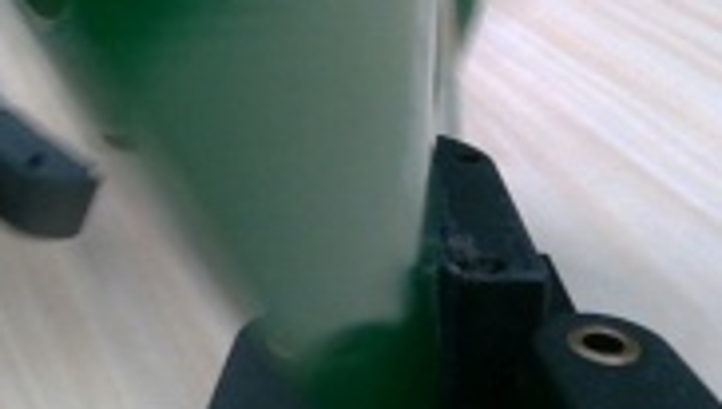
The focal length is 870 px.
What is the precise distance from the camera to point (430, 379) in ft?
0.260

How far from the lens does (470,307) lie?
7.6 centimetres

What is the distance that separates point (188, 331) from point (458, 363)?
0.209m

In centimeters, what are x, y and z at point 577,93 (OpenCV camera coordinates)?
(8.2, -4.3, 33.1)

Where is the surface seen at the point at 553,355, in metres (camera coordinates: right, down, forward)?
(0.015, 0.012, 0.072)

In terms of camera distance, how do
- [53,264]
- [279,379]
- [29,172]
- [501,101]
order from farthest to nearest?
[501,101] > [53,264] > [29,172] > [279,379]

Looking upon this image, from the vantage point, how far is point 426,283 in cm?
7.7

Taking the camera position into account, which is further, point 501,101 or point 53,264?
point 501,101

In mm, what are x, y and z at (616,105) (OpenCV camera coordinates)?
(94, -37, 323)

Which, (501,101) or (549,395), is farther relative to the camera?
(501,101)

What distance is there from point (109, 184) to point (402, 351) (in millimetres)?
279

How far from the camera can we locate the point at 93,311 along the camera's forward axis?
0.287 m

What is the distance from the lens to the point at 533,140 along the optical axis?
1.038 feet

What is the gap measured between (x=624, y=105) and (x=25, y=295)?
0.226m

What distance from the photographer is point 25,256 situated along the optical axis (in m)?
0.310

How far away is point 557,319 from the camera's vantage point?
0.077 m

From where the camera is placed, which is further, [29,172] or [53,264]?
[53,264]

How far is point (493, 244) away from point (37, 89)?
13.81 inches

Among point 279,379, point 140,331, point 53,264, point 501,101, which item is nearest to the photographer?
point 279,379

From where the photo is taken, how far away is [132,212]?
0.319 meters

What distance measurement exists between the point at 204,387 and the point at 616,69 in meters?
0.197

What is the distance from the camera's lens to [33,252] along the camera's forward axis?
1.023 ft

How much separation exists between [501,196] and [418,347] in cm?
2.2
